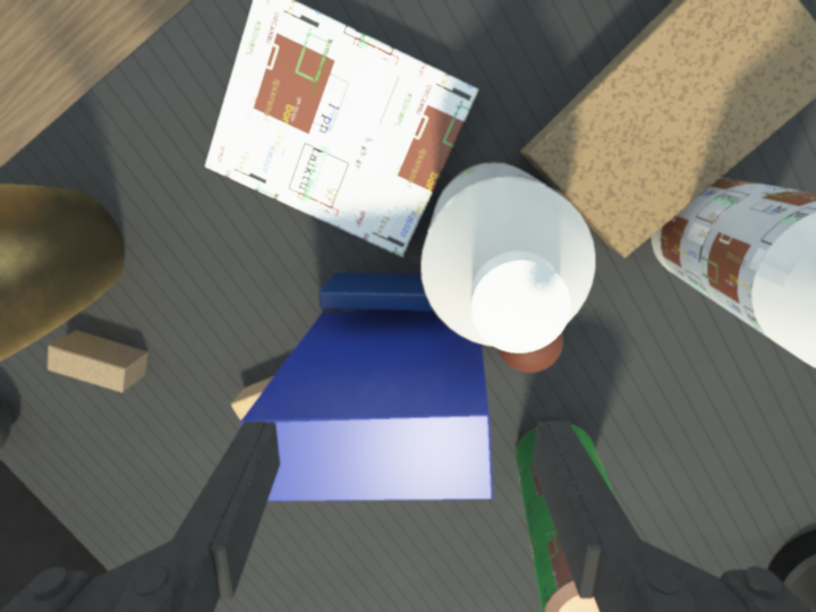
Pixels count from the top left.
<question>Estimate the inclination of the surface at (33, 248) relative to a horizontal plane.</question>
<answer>about 87 deg</answer>
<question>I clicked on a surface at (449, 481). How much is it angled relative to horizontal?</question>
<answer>about 0 deg</answer>
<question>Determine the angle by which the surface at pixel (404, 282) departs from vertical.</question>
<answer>about 0 deg</answer>
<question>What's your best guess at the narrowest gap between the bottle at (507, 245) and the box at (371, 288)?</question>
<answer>about 0.004 metres</answer>
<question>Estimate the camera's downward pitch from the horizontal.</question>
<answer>about 70 deg</answer>
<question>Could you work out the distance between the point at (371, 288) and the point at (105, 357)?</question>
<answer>about 0.190 metres</answer>
